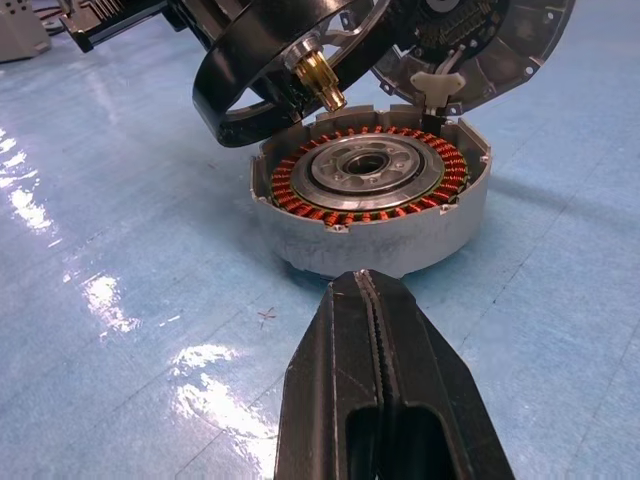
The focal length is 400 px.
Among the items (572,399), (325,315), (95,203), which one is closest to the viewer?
(325,315)

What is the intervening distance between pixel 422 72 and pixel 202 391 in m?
0.154

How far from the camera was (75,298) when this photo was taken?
0.569 ft

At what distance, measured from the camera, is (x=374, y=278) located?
92 millimetres

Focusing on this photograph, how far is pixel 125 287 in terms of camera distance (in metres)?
0.174

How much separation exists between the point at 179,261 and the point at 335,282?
0.373 feet

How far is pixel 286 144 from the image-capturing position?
0.188m

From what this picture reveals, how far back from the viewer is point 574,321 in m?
0.128

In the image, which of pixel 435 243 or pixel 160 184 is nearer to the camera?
pixel 435 243

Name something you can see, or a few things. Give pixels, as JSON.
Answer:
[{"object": "motor housing", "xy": [375, 214]}]

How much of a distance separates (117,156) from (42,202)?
0.192ft

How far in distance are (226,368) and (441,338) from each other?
8.6 cm

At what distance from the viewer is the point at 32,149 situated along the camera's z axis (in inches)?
12.73

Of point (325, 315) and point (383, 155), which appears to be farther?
point (383, 155)

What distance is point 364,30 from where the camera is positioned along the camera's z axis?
0.163 meters

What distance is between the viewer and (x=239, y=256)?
0.581 feet

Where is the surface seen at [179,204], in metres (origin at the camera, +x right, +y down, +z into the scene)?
(-0.075, -0.019, 0.219)

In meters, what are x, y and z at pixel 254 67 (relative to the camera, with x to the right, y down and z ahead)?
(-0.018, -0.053, 0.120)
